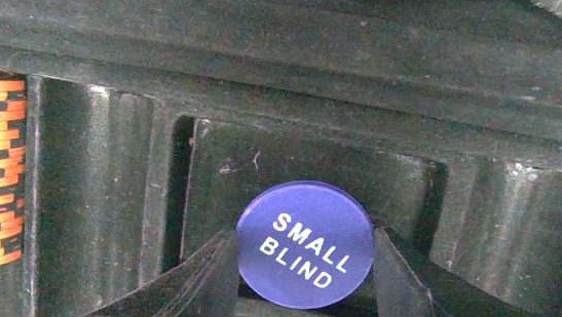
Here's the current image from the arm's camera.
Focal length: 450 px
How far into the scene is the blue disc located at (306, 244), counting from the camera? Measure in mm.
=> Roughly 147 millimeters.
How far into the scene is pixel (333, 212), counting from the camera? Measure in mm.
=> Roughly 143 millimeters.
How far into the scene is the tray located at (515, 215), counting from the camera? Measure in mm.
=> Roughly 156 millimeters.
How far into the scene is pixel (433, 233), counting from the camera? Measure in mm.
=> Roughly 150 millimeters.
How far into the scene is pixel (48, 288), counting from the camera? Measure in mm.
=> Roughly 177 millimeters.
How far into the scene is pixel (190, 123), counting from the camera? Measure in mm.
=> Roughly 166 millimeters.
